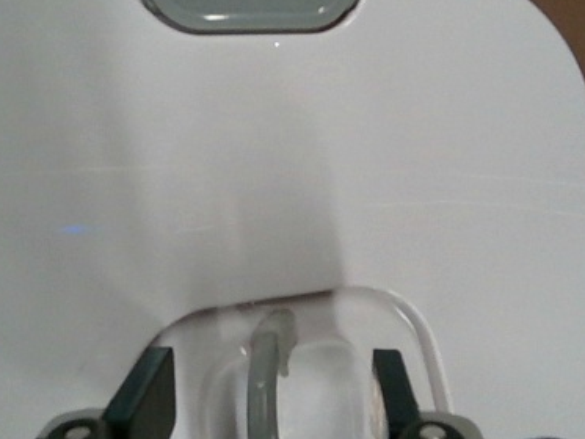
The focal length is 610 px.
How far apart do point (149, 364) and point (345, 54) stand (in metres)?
0.100

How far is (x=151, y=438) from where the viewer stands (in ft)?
0.490

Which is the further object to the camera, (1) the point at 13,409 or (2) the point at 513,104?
(2) the point at 513,104

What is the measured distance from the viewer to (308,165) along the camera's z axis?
17.7 cm

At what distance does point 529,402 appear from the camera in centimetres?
19.2

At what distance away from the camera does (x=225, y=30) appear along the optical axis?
6.47 inches

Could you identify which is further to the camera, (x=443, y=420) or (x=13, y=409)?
(x=13, y=409)

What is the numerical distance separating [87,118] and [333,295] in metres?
0.086

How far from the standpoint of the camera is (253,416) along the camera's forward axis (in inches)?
6.72

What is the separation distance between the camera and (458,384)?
0.619ft

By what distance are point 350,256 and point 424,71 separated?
60mm

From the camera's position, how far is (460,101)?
183 millimetres

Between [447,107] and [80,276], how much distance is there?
0.116 m

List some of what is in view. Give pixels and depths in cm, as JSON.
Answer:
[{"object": "lid", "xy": [38, 179], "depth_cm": 16.0}]

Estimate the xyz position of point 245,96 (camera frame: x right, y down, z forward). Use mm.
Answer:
(-13, -35, 171)

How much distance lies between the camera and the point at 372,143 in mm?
180

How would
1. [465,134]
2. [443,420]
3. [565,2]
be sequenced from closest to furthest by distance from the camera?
[443,420]
[465,134]
[565,2]

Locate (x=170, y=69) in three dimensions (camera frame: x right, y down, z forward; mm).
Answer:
(-33, -41, 165)
